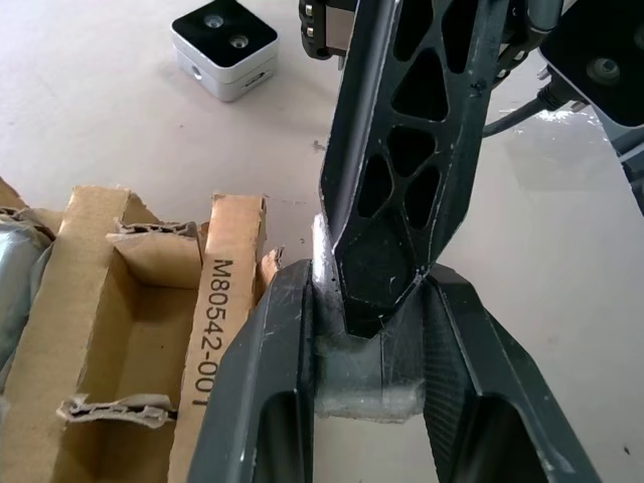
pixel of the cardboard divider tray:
(130, 303)
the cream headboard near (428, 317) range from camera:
Cream headboard not found.
